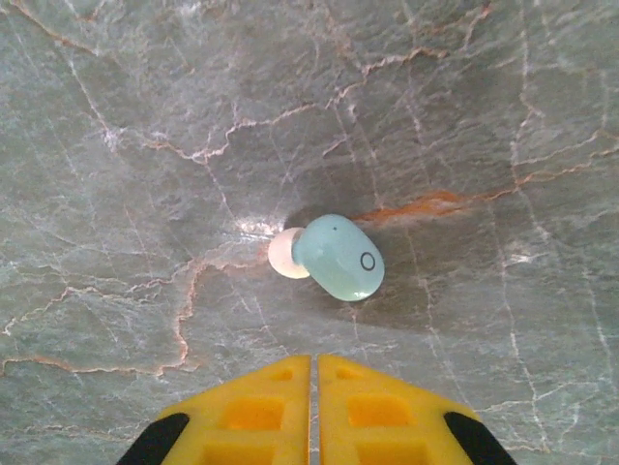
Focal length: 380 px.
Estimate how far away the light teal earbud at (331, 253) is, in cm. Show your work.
Real size ≈ 2.6 cm
Opposite edges: (281, 232), (383, 276)
Size in pixels = √((383 - 281)² + (276 - 232)²) = 111 px
Distance from the camera = focal length · real size / size in pixels = 380 · 2.6 / 111 = 8.9 cm
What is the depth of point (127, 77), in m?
0.09
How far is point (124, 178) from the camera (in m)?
0.10
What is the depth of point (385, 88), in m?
0.08
